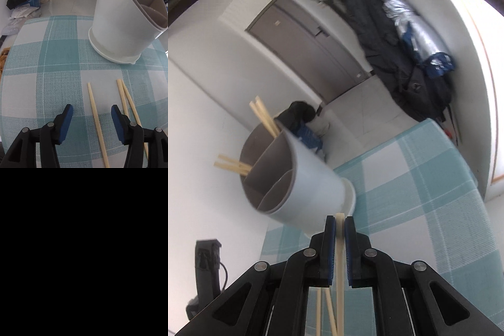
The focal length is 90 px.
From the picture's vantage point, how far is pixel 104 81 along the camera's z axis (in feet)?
0.467

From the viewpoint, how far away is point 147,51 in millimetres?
181

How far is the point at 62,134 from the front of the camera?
0.072m

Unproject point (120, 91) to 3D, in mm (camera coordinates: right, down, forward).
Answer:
(58, 13, 139)

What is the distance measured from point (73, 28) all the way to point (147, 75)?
189mm

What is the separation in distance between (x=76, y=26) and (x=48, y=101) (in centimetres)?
16.5

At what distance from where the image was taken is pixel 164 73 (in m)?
0.168

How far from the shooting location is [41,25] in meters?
0.166

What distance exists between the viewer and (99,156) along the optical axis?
4.11 inches

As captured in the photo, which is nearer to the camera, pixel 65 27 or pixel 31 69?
pixel 31 69

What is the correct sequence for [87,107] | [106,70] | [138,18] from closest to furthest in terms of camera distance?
[138,18], [87,107], [106,70]

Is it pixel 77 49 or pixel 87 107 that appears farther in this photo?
pixel 77 49

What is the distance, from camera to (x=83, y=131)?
11.6 centimetres

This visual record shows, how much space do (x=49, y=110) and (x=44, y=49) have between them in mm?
106

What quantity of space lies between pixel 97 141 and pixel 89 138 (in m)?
0.014

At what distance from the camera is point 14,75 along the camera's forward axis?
12.5 cm

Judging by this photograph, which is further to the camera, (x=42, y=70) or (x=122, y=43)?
(x=42, y=70)

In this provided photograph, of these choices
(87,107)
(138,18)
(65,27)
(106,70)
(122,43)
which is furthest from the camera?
(65,27)

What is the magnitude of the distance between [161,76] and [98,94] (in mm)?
175

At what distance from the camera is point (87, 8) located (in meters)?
0.873

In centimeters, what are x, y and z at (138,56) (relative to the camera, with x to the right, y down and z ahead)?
(10.3, -5.3, 14.5)

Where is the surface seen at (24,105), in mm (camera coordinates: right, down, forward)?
(-93, 32, 115)

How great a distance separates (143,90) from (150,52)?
0.125 m
